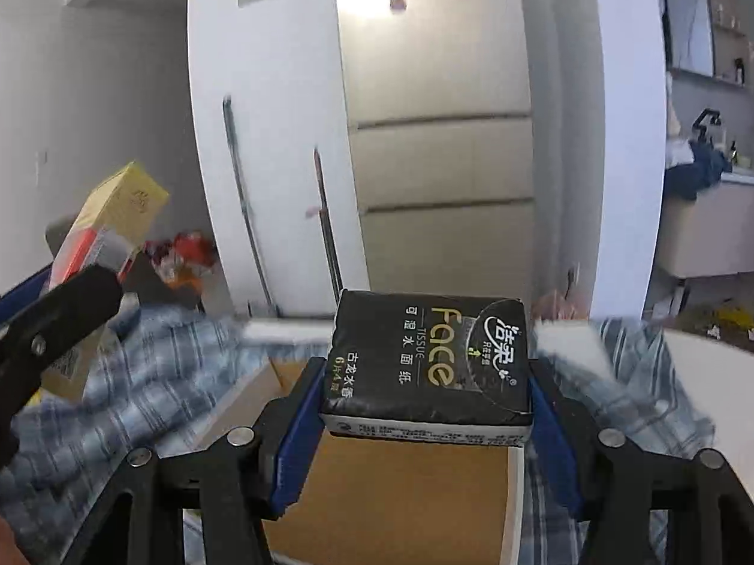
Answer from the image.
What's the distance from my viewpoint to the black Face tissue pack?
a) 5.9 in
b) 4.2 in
b
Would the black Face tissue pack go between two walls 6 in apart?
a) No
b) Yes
b
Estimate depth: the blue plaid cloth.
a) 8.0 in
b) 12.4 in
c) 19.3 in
b
